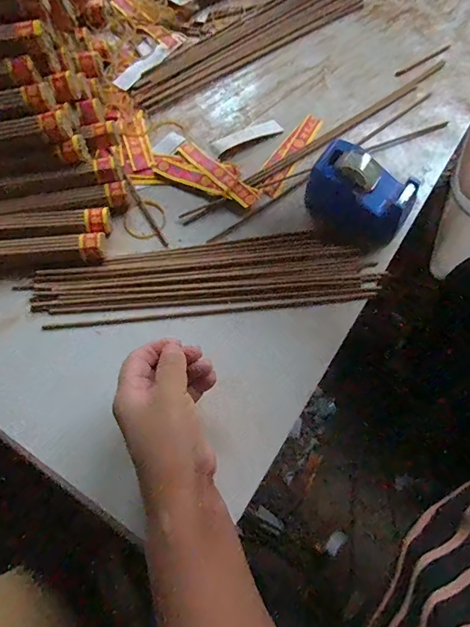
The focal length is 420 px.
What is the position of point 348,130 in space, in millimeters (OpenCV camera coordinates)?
(126, -201, 463)

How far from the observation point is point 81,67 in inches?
17.46

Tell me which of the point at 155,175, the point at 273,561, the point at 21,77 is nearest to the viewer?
the point at 21,77

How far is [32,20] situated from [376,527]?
82.7cm

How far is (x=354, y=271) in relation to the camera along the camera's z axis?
40.4 cm

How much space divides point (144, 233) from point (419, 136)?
31.5 centimetres

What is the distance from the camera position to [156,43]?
52.1 cm

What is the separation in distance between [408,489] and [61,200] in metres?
0.69

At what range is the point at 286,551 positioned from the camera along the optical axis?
2.280 feet

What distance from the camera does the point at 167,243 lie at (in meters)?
0.43

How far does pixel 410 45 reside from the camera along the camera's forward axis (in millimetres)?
500

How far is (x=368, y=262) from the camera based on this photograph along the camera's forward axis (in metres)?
0.40

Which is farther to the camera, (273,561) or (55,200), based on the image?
(273,561)

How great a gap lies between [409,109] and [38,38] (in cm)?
38.7

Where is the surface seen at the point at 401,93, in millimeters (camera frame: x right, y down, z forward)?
(190, -251, 479)

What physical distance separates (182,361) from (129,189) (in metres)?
0.23

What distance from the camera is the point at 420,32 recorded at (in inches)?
19.85

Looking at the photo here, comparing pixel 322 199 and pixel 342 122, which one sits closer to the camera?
pixel 322 199

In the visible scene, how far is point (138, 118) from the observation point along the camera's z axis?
1.583 feet

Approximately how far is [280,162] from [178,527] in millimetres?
362

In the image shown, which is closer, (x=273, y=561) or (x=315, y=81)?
(x=315, y=81)

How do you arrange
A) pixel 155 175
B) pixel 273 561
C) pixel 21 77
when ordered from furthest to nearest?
1. pixel 273 561
2. pixel 155 175
3. pixel 21 77

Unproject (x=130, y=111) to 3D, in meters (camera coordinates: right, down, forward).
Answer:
(-0.121, -0.233, 0.483)
